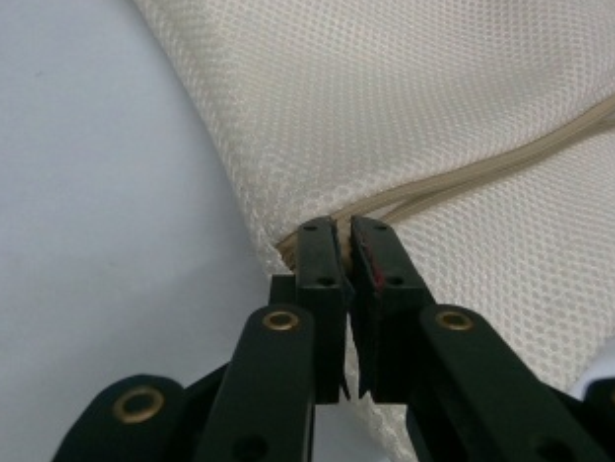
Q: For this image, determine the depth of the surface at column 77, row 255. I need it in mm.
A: 142 millimetres
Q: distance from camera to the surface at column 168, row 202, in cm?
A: 15.6 centimetres
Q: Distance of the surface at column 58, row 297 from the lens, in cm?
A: 13.5 centimetres
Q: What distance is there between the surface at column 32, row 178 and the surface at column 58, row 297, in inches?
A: 1.8 inches
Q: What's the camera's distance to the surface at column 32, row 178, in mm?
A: 150 millimetres
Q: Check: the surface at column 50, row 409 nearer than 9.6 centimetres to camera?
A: no
